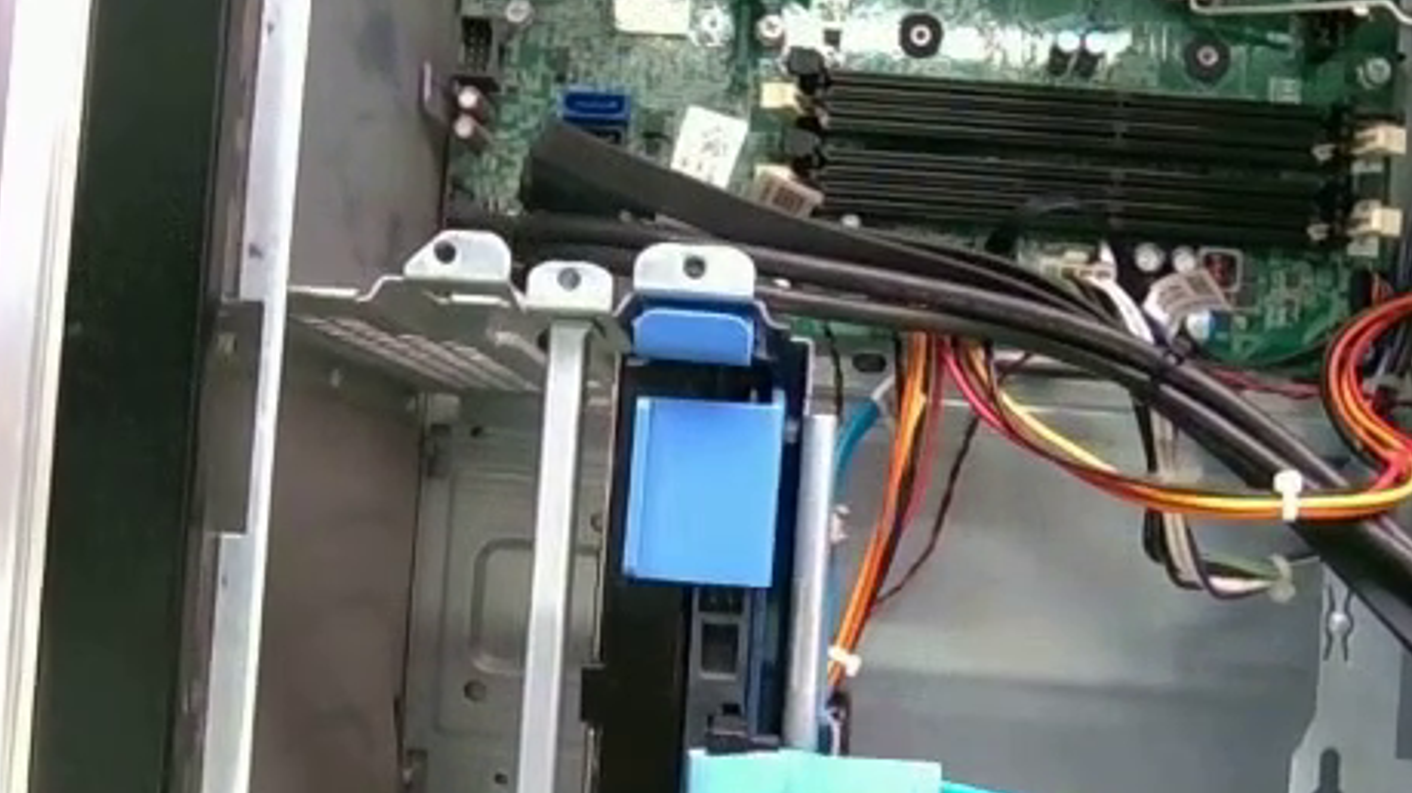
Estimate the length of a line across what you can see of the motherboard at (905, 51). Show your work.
Actual size ~ 24.3 cm
Edge pixels: (463, 44), (1395, 59)
Size in pixels = sqrt((1395 - 463)**2 + (59 - 44)**2) = 932 px
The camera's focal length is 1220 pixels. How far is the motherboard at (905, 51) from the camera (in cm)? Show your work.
Depth = focal length * actual size / size in pixels = 1220 * 24.3 / 932 = 31.8 cm
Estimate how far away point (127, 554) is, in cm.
16.0
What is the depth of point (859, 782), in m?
0.17
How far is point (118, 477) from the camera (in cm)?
16.0
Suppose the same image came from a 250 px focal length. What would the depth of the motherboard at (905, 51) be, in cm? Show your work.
Depth = focal length * actual size / size in pixels = 250 * 24.3 / 932 = 6.5 cm
